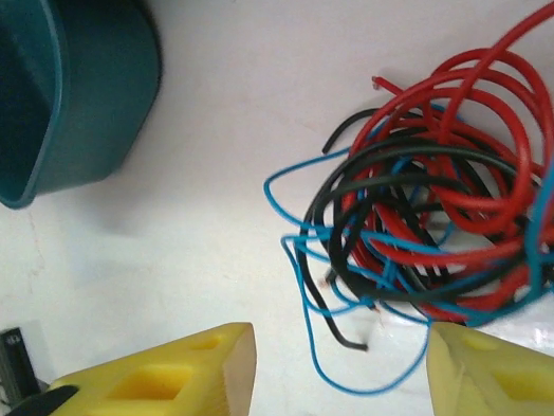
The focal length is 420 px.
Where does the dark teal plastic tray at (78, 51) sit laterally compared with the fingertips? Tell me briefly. Something like 13.0 cm left.
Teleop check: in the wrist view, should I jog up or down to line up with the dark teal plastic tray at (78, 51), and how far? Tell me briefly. Jog 4.4 cm up.
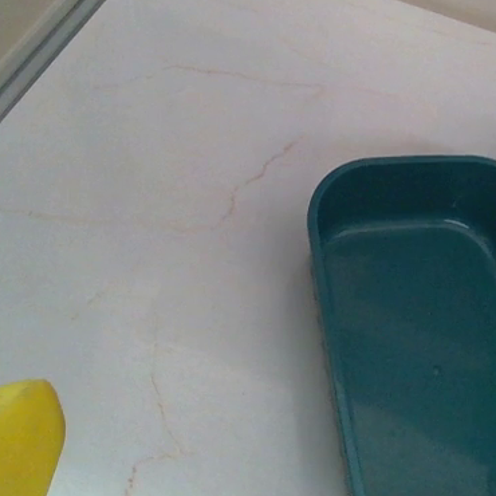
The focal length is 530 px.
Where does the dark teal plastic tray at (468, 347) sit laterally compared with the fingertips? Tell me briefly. Something like 9.7 cm right.
